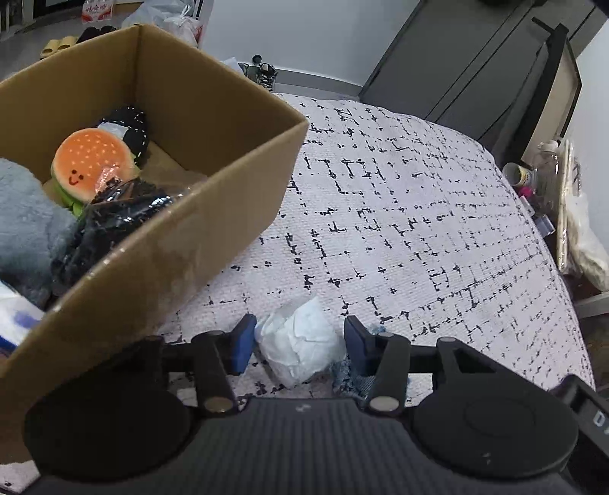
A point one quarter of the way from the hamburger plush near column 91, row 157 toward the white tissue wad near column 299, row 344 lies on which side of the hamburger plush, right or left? right
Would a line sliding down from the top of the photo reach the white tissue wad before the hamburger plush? no
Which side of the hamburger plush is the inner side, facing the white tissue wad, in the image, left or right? right
